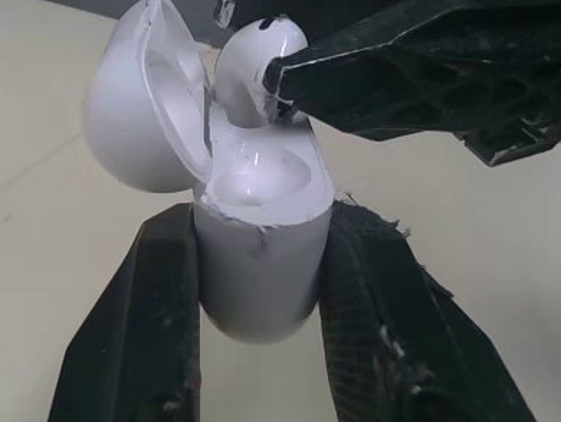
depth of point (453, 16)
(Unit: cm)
Somewhere near 9.3 centimetres.
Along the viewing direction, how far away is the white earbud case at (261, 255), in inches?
The depth is 3.0 inches.
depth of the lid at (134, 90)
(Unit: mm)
The camera is 73 millimetres from the lid at (134, 90).
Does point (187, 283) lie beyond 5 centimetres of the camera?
yes
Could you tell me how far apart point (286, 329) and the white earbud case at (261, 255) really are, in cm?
Somewhere around 1.9 centimetres.
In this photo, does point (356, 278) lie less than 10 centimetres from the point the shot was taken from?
yes
